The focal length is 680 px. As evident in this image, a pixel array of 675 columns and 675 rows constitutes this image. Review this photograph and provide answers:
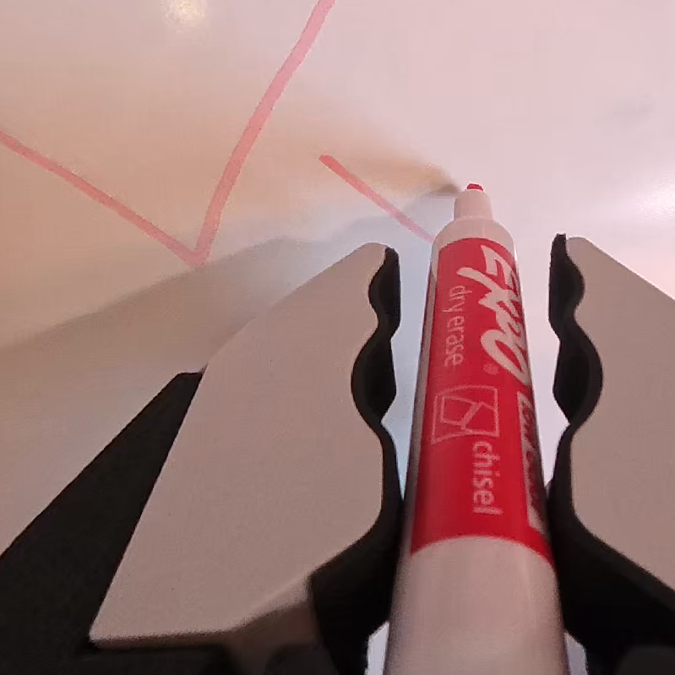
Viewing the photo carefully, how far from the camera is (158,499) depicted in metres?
0.082

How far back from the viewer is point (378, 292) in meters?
0.116

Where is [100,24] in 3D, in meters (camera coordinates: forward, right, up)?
(0.156, -0.049, 0.068)

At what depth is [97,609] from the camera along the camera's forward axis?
2.84 inches

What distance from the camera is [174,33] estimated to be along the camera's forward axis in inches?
6.12

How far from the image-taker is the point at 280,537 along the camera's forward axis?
0.075 m

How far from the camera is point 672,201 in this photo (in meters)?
0.158

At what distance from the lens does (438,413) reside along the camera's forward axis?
0.287ft

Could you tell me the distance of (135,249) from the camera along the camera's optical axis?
165 millimetres
